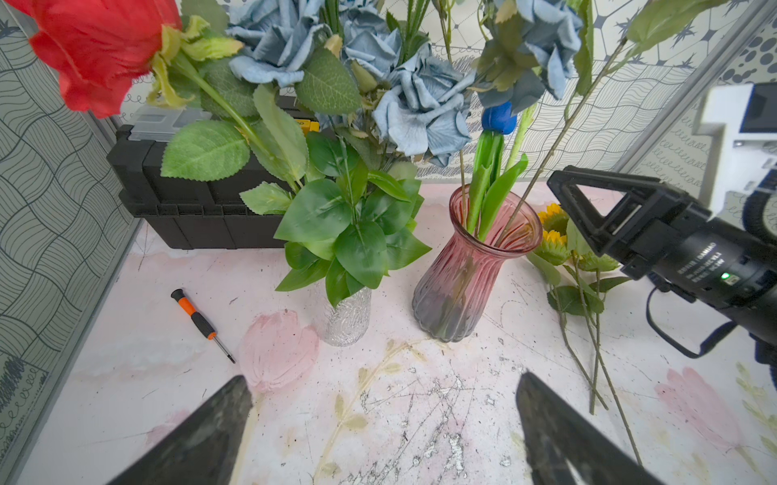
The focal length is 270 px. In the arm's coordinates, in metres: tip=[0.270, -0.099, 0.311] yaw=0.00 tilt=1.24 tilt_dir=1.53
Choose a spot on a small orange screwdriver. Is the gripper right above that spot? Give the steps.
Small orange screwdriver: at (199, 323)
Spot straight below the gripper: (353, 479)
Gap right in the picture ≈ -0.228 m
Gap up in the picture ≈ 0.155 m
Picture right, in the arm's axes = (cos(yaw), sin(yaw)) = (cos(0.00), sin(0.00)) = (1.000, 0.000)
Picture up, in the arm's axes = (-sin(yaw), cos(yaw)) = (0.000, 1.000)
Move = gap right × picture right + gap up × picture up = -0.228 × (1.000, 0.000) + 0.155 × (0.000, 1.000) = (-0.228, 0.155) m
Target = tip + move = (0.270, -0.099) + (-0.228, 0.155) = (0.042, 0.056) m
Length of the move = √((-0.228)² + 0.155²) = 0.276 m
Lined up (within 0.02 m)? 0.276 ≥ 0.02, so no
